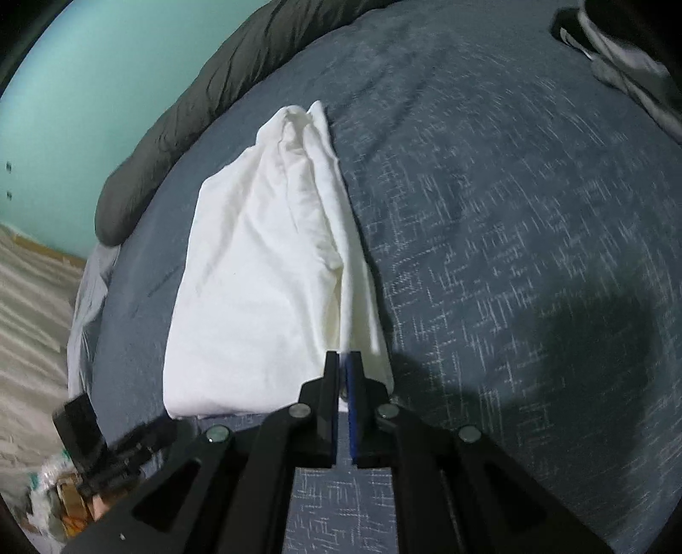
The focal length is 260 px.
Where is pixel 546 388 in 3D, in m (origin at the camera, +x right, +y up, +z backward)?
(0.091, -0.043, -0.085)

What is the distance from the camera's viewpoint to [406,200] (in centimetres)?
16.3

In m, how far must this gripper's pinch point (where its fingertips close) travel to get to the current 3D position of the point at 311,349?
0.03

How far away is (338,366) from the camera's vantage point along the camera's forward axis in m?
0.12

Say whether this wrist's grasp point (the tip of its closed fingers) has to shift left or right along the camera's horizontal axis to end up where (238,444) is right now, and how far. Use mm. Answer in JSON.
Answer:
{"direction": "left", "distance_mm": 35}

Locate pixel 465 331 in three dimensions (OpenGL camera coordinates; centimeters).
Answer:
(6.1, -1.9, -11.8)

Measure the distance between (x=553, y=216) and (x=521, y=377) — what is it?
3.39 inches

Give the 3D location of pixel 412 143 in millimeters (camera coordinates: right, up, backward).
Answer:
(56, 115, -177)

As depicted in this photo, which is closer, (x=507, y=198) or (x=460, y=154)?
(x=507, y=198)

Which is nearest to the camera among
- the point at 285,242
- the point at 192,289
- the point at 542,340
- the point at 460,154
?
the point at 542,340

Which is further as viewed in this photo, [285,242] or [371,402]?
[285,242]

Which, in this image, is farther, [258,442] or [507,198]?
[507,198]

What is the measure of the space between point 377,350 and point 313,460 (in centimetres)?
7.5

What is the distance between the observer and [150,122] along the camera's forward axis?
769mm

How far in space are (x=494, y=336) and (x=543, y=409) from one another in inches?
1.73

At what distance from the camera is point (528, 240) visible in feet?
0.36

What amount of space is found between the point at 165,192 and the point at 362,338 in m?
0.91

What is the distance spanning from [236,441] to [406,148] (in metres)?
0.21

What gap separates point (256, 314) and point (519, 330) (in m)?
0.17

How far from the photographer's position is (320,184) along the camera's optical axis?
0.652ft

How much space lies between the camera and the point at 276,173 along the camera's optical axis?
0.755 ft

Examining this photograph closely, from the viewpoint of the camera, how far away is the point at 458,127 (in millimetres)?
156

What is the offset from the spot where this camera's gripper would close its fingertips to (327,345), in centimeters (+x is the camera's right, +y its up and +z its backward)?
(-0.9, 0.5, -2.1)

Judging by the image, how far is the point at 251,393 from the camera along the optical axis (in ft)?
0.55

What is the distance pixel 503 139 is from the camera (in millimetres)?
132

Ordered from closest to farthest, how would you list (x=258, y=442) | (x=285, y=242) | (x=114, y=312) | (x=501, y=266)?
(x=258, y=442) → (x=501, y=266) → (x=285, y=242) → (x=114, y=312)

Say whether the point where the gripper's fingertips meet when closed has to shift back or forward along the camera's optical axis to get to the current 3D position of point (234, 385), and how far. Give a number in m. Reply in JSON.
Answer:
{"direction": "forward", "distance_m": 0.049}
